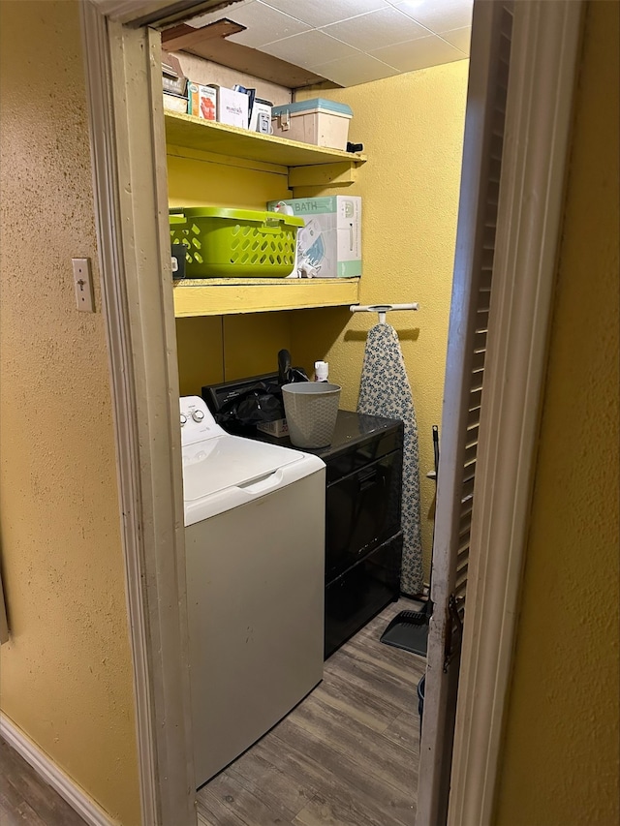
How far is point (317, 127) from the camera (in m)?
2.24
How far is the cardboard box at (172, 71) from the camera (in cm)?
176.8
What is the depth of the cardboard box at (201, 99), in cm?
186.4
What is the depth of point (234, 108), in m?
1.96
